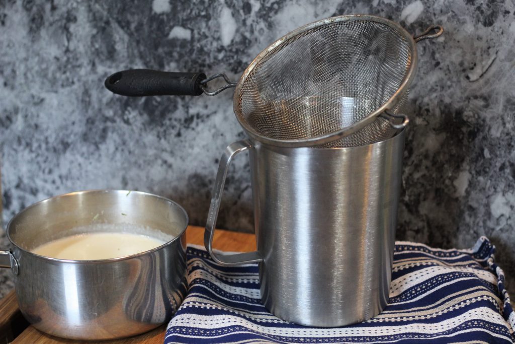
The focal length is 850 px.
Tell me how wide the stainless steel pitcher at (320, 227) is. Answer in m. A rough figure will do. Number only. 0.16
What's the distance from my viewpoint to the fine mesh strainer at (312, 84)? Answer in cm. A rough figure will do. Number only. 86
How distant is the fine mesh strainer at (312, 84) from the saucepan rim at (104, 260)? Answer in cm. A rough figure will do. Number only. 27
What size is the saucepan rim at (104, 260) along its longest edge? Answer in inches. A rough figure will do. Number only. 6
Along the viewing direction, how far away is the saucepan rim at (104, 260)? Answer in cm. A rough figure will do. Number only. 76
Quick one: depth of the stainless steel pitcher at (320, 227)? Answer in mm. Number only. 766
